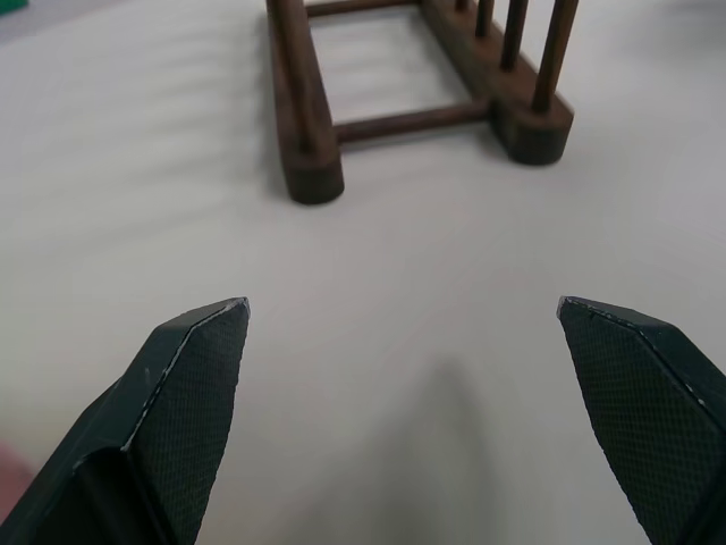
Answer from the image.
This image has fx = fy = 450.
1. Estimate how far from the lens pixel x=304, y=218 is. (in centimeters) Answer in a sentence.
Pixel x=304, y=218 appears at a camera distance of 17.6 cm.
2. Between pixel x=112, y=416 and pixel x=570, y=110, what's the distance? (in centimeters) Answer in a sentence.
The vector from pixel x=112, y=416 to pixel x=570, y=110 has a length of 19.5 cm.
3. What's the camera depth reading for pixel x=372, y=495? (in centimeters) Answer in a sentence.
From the viewpoint of this photo, pixel x=372, y=495 is 10.8 cm away.
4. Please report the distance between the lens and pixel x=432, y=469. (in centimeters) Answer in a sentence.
The depth of pixel x=432, y=469 is 11.1 cm.
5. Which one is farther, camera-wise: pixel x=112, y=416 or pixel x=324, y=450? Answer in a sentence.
Of pixel x=112, y=416 and pixel x=324, y=450, the camera is farther from pixel x=324, y=450.
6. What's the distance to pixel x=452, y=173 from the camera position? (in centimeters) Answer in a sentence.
Measured from the camera, pixel x=452, y=173 is 18.8 cm away.
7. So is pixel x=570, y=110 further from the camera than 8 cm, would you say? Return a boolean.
true
